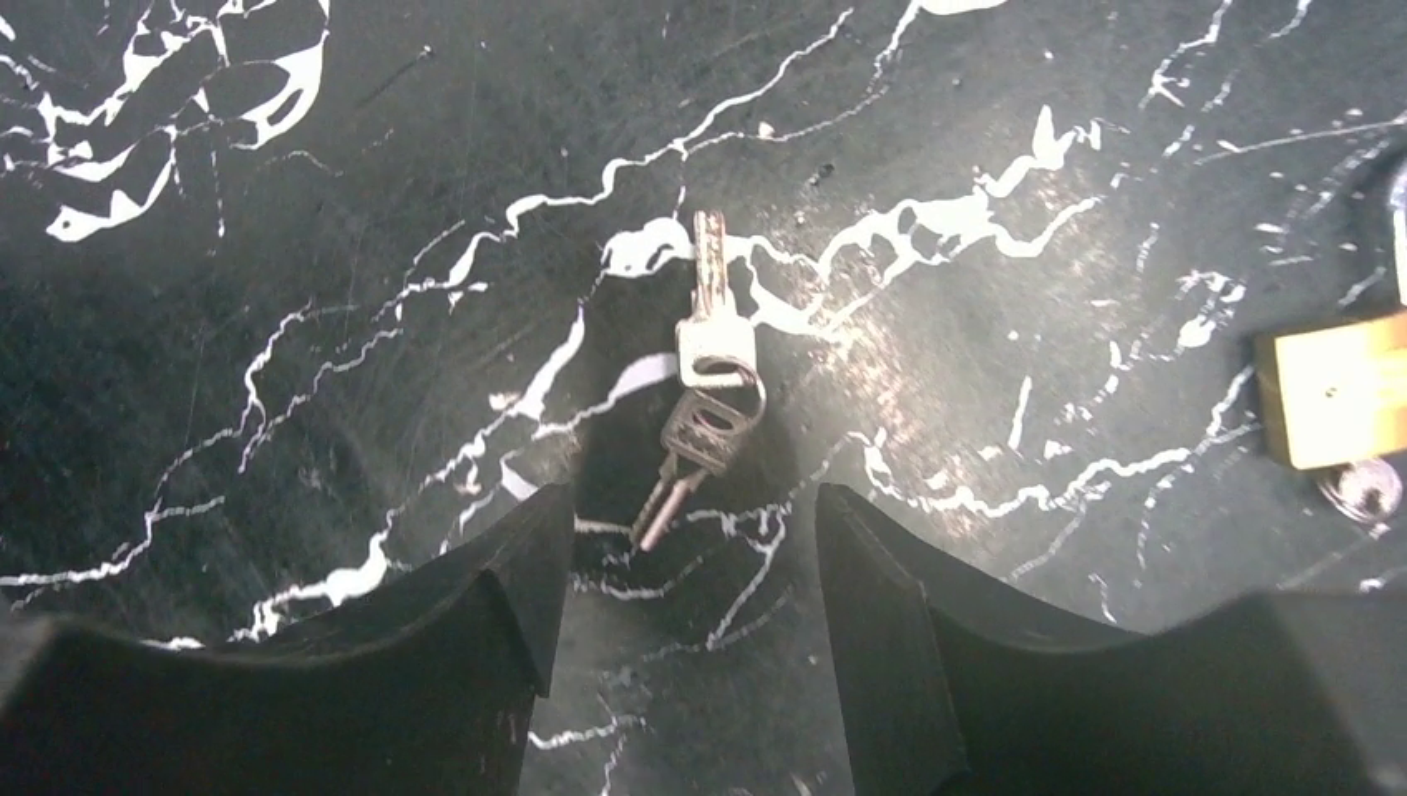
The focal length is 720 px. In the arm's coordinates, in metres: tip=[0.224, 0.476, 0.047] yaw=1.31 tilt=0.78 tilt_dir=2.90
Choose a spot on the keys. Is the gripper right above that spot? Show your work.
Keys: at (717, 357)
Where the gripper would land: (673, 468)
Error right in the picture ~ 0.010 m
Error up in the picture ~ 0.027 m
Picture right, in the arm's axes = (cos(yaw), sin(yaw)) = (cos(1.31), sin(1.31)) = (0.258, 0.966)
Picture up, in the arm's axes = (-sin(yaw), cos(yaw)) = (-0.966, 0.258)
Move = error right * picture right + error up * picture up = 0.010 * (0.258, 0.966) + 0.027 * (-0.966, 0.258) = (-0.024, 0.017) m
New position = tip + move = (0.224, 0.476) + (-0.024, 0.017) = (0.200, 0.493) m
Length of the move = sqrt((-0.024)**2 + 0.017**2) = 0.029 m
Lined up (within 0.02 m)? 0.029 >= 0.02, so no
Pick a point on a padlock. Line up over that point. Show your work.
Padlock: at (1328, 390)
Where the gripper would land: (673, 468)
Error right in the picture ~ 0.148 m
Error up in the picture ~ 0.019 m
Picture right, in the arm's axes = (cos(yaw), sin(yaw)) = (cos(1.31), sin(1.31)) = (0.258, 0.966)
Picture up, in the arm's axes = (-sin(yaw), cos(yaw)) = (-0.966, 0.258)
Move = error right * picture right + error up * picture up = 0.148 * (0.258, 0.966) + 0.019 * (-0.966, 0.258) = (0.020, 0.148) m
New position = tip + move = (0.224, 0.476) + (0.020, 0.148) = (0.244, 0.624) m
Length of the move = sqrt(0.020**2 + 0.148**2) = 0.149 m
Lined up before the move (within 0.02 m)? 0.149 >= 0.02, so no
